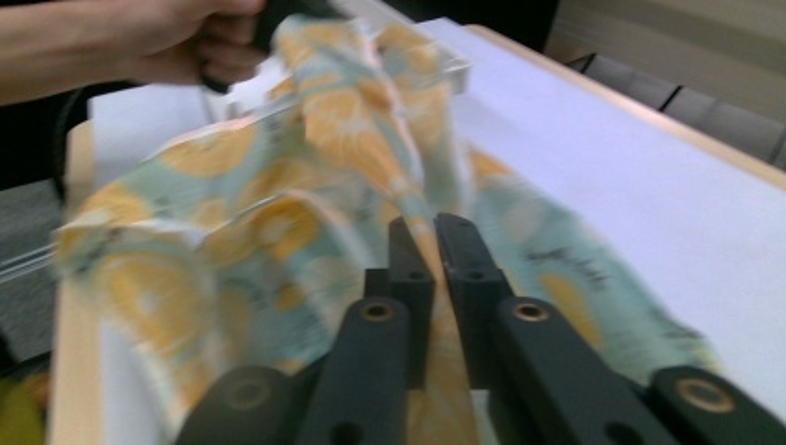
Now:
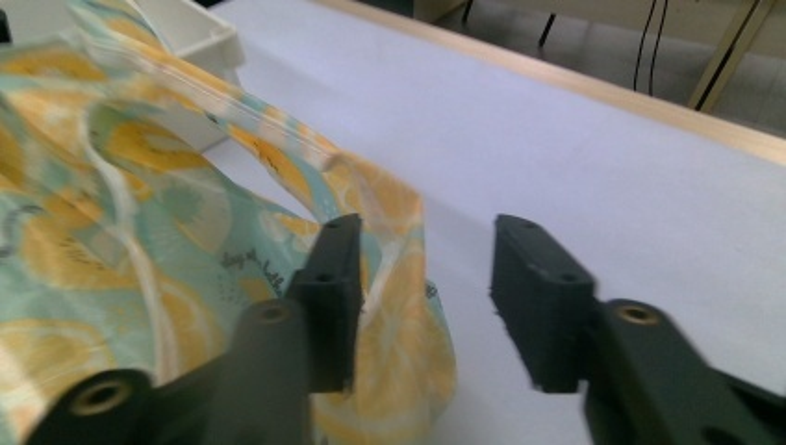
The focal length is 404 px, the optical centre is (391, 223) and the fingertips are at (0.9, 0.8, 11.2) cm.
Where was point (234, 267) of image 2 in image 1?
[532, 262]
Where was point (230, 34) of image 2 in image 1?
[465, 66]
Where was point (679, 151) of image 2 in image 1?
out of view
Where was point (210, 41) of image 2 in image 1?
[450, 69]
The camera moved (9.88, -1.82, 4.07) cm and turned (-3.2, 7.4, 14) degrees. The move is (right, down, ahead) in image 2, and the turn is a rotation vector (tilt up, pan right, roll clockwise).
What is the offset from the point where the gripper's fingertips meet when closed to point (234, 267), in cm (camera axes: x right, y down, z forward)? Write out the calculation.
Match in image 1: (532, 262)
Lens distortion: small
Without the rotation = (532, 262) rotated by (3.2, -7.4, -14) degrees = (478, 211)
Disparity in x = 478 - 234 = 244 px
Pixels from centre = 478 - 391 = 87 px
Depth = (focal length * move right - pixels from centre * move ahead) / disparity = (404 * 9.88 - 87 * 4.07) / 244 = (3991.52 - 354.09) / 244 = 3637.43 / 244 = 14.9 cm
Right of the camera = (x - centre x) * depth / focal length = (234 - 391) * 14.9 / 404 = -5.8 cm
Down from the camera = (y - centre y) * depth / focal length = (267 - 223) * 14.9 / 404 = 1.6 cm
From the fingertips = (right, down, depth) - fingertips = (-5.8, 1.6, 14.9) - (0.9, 0.8, 11.2) = (-6.7, 0.8, 3.7) cm
Between the fingers? no
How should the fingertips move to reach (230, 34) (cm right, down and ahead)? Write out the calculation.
Match in image 1: (465, 66)
Lens distortion: small
Without the rotation = (465, 66) rotated by (3.2, -7.4, -14) degrees = (370, 34)
Disparity in x = 370 - 230 = 140 px
Pixels from centre = 370 - 391 = -21 px
Depth = (focal length * move right - pixels from centre * move ahead) / disparity = (404 * 9.88 - (-21) * 4.07) / 140 = (3991.52 - (-85.47)) / 140 = 4076.99 / 140 = 29.1 cm
Right of the camera ≈ -11.7 cm
Down from the camera ≈ -13.8 cm
From the fingertips = (right, down, depth) - fingertips = (-11.7, -13.8, 29.1) - (0.9, 0.8, 11.2) = (-12.6, -14.6, 17.9) cm
Between the fingers? no
